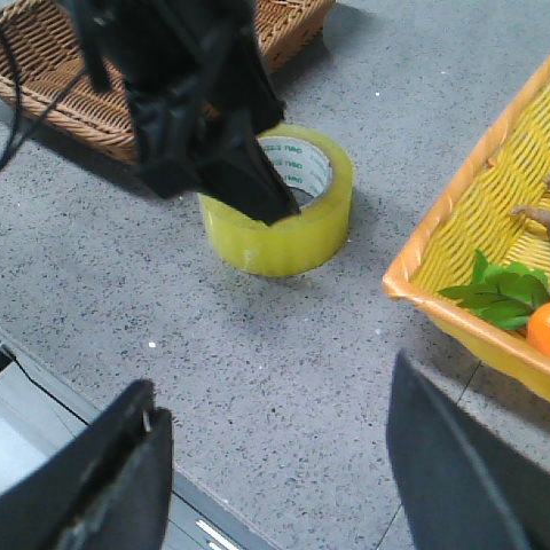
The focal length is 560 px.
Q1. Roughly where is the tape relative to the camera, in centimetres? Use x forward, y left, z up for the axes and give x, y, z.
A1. (42.1, -3.8, 7.1)

